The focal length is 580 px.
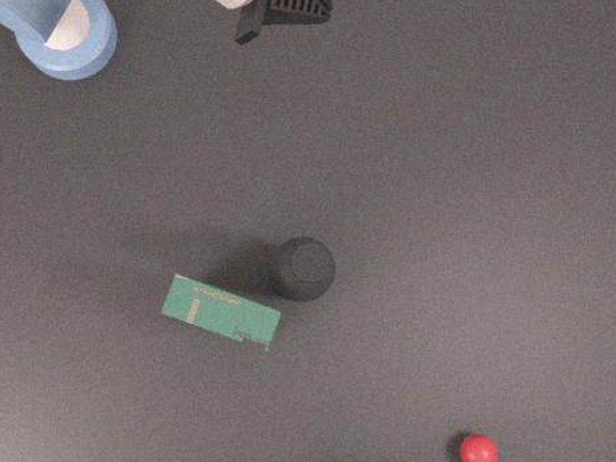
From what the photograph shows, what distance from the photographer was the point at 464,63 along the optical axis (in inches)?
28.10

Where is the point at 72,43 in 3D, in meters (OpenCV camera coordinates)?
(-0.259, -0.206, 0.640)

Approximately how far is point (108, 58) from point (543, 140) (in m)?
0.523

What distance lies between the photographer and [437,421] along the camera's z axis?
2.164ft

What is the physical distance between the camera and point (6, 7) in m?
0.520

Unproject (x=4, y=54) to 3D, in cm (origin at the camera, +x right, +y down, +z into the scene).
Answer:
(-35.4, -20.6, 67.6)

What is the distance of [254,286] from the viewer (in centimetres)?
66.4

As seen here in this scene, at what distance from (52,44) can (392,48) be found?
1.271 feet

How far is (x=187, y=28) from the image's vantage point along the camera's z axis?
0.695 m

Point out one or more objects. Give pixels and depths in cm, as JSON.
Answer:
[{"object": "box", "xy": [222, 311], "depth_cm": 48.7}, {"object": "bottle", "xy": [303, 267], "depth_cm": 43.9}, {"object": "ball", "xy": [479, 453], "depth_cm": 62.1}]

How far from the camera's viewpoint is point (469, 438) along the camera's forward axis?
63.6 centimetres

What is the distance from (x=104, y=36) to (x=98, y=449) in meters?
0.461

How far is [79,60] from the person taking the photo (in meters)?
0.646

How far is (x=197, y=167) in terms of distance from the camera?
0.676 metres
